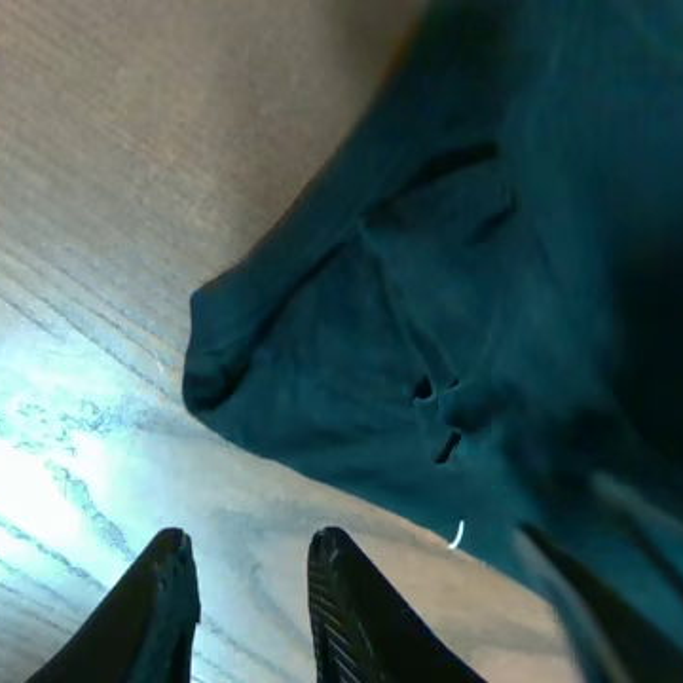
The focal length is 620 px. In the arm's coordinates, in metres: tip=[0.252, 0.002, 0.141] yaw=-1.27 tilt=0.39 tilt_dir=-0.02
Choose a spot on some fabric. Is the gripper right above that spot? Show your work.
Fabric: at (537, 304)
Going straight down, the gripper lands at: (201, 393)
Offset right in the image ≈ 0.137 m
Offset up in the image ≈ 0.036 m
Image right, in the arm's axes = (cos(yaw), sin(yaw)) = (cos(-1.27), sin(-1.27)) = (0.296, -0.955)
Image up, in the arm's axes = (-sin(yaw), cos(yaw)) = (0.955, 0.296)
Move = offset right · image right + offset up · image up = 0.137 · (0.296, -0.955) + 0.036 · (0.955, 0.296) = (0.075, -0.120) m
Target = tip + move = (0.252, 0.002) + (0.075, -0.120) = (0.327, -0.118) m
Distance to move = √(0.075² + (-0.120)²) = 0.142 m
Lined up (within 0.02 m)? 0.142 ≥ 0.02, so no
